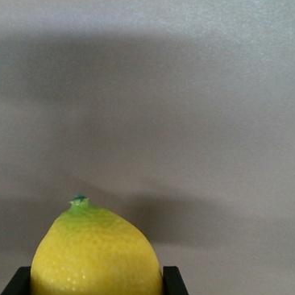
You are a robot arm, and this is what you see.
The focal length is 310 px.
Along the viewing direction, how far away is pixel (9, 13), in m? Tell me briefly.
Pixel (9, 13) is at a depth of 0.157 m.

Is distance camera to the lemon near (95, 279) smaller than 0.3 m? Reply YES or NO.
YES

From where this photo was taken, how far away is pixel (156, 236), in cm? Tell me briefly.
The camera sees pixel (156, 236) at a depth of 19.7 cm.

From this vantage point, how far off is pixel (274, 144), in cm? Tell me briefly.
Pixel (274, 144) sits 17.6 cm from the camera.

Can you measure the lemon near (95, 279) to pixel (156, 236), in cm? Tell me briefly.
The vector from the lemon near (95, 279) to pixel (156, 236) has a length of 8.2 cm.

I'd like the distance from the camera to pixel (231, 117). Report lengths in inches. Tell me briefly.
The z-distance from the camera to pixel (231, 117) is 6.8 in.

